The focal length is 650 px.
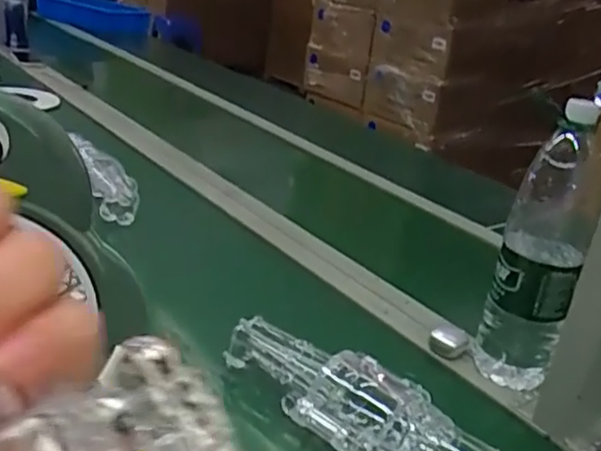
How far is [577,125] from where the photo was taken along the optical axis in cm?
64.9

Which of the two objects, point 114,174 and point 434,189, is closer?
point 114,174

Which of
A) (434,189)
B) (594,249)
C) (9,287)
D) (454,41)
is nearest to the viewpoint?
(9,287)

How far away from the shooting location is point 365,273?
100.3 cm

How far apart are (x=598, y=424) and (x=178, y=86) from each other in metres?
1.653

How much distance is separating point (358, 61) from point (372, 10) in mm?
257

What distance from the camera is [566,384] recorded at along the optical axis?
661 mm

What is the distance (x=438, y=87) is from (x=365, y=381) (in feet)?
6.368

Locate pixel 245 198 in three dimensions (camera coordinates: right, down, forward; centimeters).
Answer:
(-9.8, -4.7, 117.1)

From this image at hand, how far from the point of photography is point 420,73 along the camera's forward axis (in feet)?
8.146

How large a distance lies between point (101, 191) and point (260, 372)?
50.1 cm

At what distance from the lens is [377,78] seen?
8.915 ft

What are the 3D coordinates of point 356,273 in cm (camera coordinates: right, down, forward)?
(8.8, 7.5, 102.0)

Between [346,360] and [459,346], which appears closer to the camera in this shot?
[346,360]

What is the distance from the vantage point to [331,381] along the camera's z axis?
635mm

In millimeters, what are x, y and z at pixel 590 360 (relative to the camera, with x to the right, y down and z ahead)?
(293, 136, 647)

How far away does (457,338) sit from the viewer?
0.804 metres

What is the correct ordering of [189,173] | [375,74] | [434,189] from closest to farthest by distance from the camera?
[189,173] < [434,189] < [375,74]

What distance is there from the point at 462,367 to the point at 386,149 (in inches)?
47.91

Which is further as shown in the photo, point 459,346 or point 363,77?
point 363,77

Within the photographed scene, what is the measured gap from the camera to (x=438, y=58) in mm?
2380

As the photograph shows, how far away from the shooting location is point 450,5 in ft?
7.559

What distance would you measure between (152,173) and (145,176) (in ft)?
0.072
